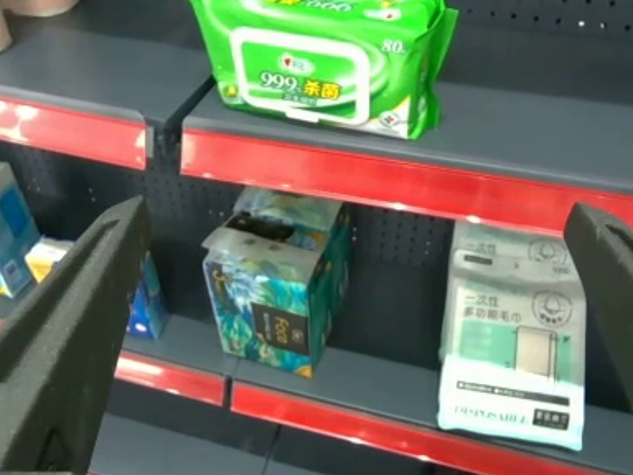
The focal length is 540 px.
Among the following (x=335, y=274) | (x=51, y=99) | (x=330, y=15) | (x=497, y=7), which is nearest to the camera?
(x=330, y=15)

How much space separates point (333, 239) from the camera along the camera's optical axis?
2.204ft

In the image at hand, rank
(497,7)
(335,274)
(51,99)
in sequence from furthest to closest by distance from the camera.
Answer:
(335,274) > (497,7) > (51,99)

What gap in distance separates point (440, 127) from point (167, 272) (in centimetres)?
50.1

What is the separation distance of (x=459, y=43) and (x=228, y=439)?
77.8 cm

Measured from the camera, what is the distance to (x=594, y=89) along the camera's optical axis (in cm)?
50.8

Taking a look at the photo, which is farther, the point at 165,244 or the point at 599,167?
the point at 165,244

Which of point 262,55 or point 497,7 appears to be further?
point 497,7

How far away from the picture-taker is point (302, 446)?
38.78 inches

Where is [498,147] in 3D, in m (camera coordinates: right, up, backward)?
(0.144, 0.070, -0.425)

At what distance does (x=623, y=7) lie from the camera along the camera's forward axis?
56.9 centimetres

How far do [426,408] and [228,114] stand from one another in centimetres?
44.0

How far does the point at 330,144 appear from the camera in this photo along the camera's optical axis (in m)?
0.431

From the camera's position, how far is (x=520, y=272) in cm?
69.8

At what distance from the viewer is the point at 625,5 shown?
0.567 metres

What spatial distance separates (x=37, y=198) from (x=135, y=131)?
478 millimetres

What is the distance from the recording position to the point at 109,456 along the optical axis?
976mm

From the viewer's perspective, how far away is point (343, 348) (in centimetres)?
75.0

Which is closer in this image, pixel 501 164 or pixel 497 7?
pixel 501 164

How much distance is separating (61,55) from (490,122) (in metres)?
0.412

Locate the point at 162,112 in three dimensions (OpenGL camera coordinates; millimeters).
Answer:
(-127, 103, -454)

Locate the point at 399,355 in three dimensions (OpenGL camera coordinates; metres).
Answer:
(0.116, -0.163, -0.743)

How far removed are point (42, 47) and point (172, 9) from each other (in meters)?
0.159
